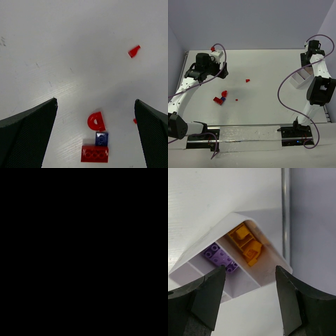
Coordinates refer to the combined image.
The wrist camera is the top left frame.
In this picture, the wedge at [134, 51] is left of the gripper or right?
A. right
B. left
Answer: A. right
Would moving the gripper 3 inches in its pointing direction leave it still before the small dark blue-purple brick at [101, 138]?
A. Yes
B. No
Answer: B. No
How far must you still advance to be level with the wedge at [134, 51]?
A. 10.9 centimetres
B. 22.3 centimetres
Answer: B. 22.3 centimetres
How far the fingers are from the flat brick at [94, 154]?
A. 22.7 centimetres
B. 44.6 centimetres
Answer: A. 22.7 centimetres
